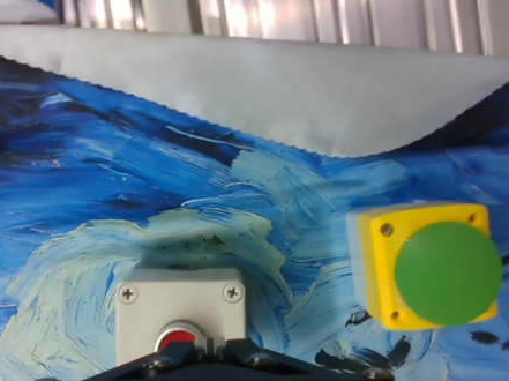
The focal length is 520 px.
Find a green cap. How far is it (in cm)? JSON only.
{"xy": [448, 261], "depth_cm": 29.5}
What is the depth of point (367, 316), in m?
0.383
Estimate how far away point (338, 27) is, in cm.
37.3
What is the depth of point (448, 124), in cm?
35.7
